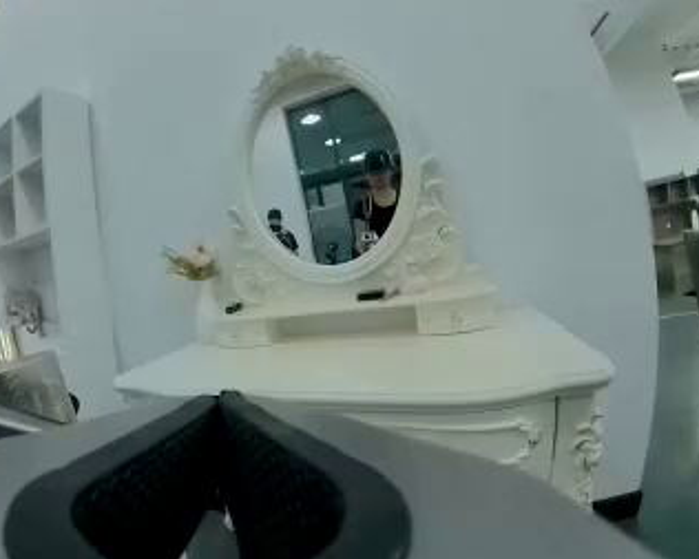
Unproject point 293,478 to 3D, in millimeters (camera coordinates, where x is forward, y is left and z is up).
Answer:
(78, 11, -49)

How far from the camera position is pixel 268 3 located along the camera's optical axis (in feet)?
2.986

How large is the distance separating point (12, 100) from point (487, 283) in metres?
2.681

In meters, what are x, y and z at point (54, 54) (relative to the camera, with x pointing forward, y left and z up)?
(1.094, 1.553, 1.270)

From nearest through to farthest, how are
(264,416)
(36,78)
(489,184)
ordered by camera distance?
(264,416), (489,184), (36,78)

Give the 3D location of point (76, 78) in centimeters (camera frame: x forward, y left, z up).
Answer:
(108.4, 129.0, 100.8)

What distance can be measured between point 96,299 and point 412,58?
1.451 meters

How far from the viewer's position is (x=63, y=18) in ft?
3.491

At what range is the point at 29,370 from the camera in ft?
0.398

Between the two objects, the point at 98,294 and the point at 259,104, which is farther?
the point at 98,294

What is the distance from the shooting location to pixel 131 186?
1.090 metres

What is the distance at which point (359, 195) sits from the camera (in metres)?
0.947

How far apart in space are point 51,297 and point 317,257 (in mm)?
1315

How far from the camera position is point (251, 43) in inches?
37.00

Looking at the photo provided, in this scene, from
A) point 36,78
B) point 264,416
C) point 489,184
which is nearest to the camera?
point 264,416

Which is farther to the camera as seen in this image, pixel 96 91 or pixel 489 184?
pixel 96 91

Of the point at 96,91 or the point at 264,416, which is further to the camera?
the point at 96,91

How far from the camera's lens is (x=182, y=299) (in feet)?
3.612

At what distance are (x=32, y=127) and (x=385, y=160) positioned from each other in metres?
1.531

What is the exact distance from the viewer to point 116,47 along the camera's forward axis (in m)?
1.027

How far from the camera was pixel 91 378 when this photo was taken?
1.062 metres

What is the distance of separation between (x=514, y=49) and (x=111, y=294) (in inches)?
65.81

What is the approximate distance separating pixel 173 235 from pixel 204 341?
16.57 inches
